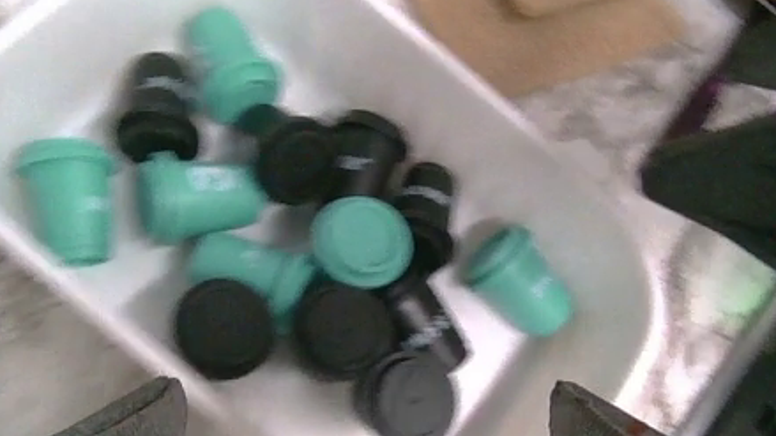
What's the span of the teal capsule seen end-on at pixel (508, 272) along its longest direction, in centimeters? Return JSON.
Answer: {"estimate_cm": 5}
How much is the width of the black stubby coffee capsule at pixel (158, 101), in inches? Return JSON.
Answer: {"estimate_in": 1}
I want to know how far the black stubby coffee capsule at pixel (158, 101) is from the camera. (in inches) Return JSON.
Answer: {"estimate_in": 10}
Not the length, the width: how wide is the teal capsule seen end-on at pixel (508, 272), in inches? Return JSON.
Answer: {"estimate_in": 1}
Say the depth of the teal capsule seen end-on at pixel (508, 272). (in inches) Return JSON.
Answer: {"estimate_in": 11}
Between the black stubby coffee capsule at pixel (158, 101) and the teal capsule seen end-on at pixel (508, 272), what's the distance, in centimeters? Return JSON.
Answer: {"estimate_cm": 15}
